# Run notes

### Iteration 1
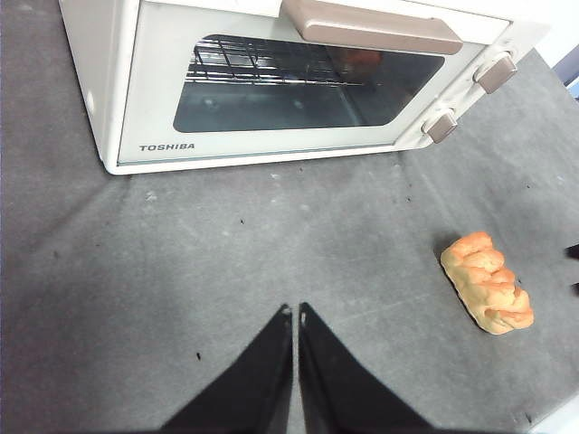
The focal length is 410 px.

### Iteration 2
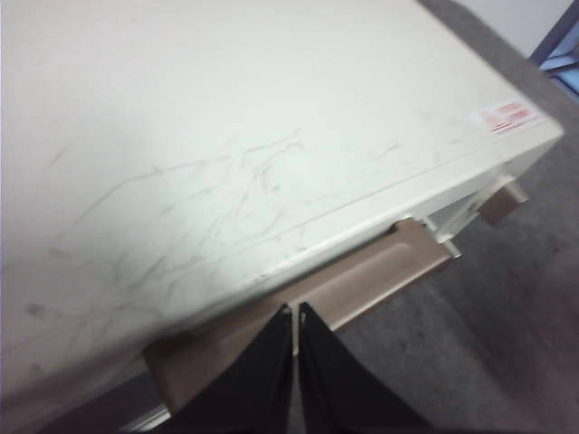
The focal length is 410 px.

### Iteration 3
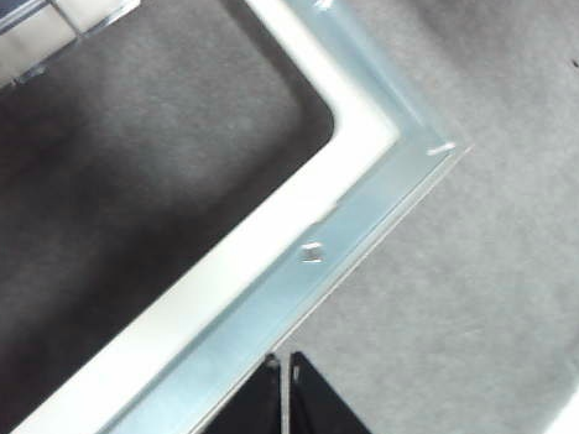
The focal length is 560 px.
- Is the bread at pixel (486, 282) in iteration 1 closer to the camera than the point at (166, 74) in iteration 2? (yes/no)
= no
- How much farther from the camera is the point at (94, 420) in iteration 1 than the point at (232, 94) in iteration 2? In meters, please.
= 0.056
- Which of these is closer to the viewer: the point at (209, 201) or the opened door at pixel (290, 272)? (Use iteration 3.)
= opened door at pixel (290, 272)
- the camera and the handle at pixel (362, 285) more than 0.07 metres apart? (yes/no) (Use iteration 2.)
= yes
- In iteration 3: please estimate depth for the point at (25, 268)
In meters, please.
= 0.224
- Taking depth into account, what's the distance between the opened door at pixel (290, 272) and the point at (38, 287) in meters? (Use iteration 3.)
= 0.101
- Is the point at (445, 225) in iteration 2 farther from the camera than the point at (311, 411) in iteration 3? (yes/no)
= yes
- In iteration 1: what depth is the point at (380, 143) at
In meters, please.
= 0.450
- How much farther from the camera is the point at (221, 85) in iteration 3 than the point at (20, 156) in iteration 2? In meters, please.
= 0.118
